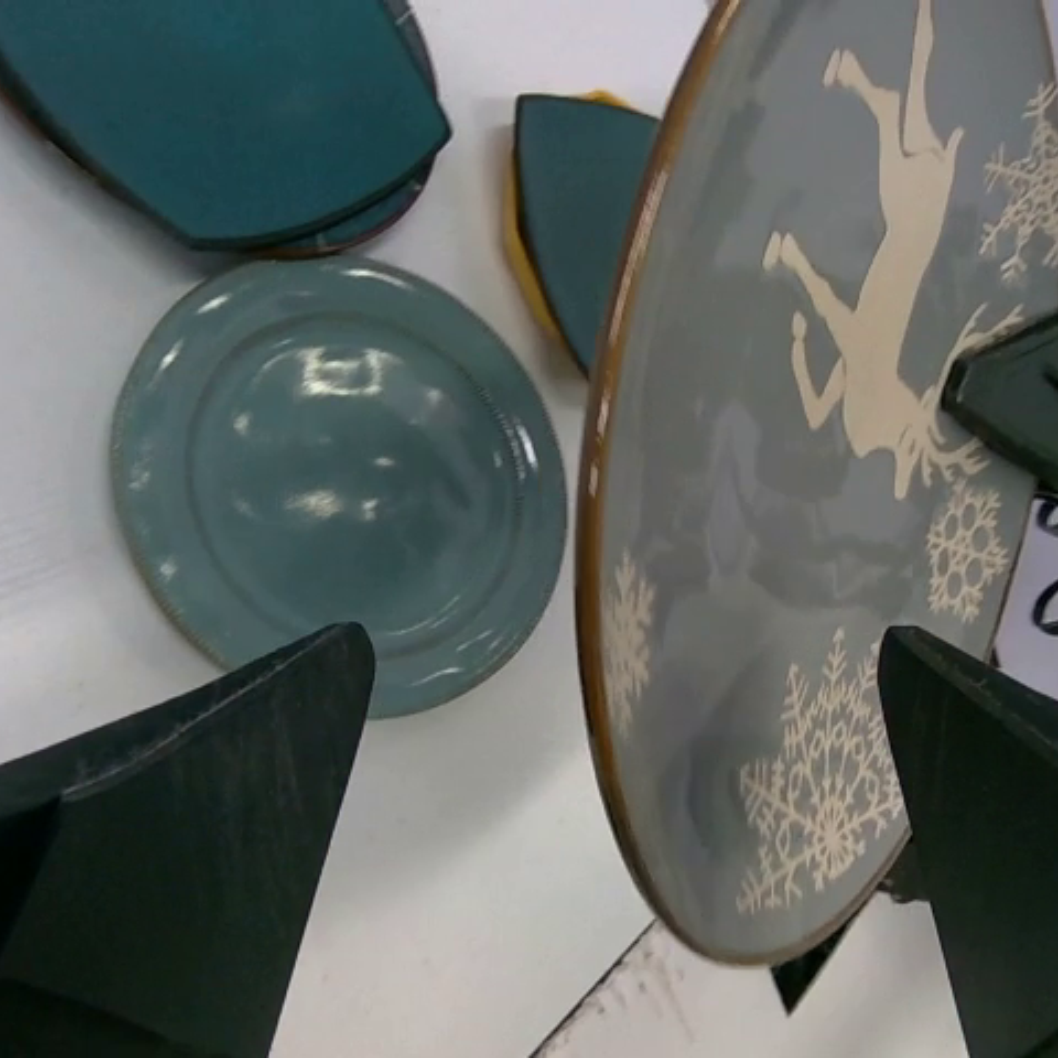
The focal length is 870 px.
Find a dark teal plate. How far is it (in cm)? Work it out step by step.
Location: (203, 100)
Opposite edges: (40, 127), (450, 127)
Apparent span = 450 − 40 = 410 px
Actual span ≈ 18.2 cm
Depth = focal length × actual span / apparent span = 870 × 18.2 / 410 = 38.6 cm
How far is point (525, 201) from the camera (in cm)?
46.6
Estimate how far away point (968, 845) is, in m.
0.11
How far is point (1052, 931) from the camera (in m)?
0.09
